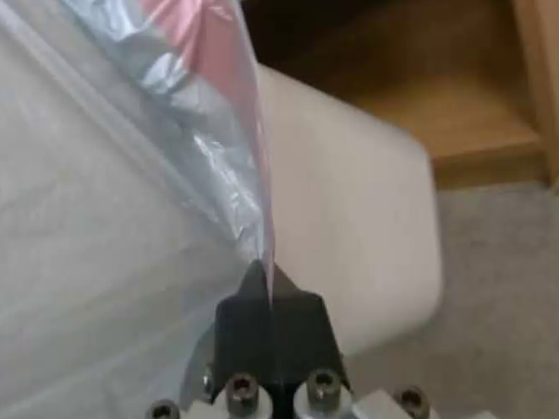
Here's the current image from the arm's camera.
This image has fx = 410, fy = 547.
Point 448,389 is at a depth of 40.5 centimetres.
Along the camera's viewing axis, point 532,217 is 42.6 centimetres out.
The distance from point 448,389 to point 396,80 is 26.3 centimetres.
The distance from the camera to point 396,80 is 50.4 centimetres.
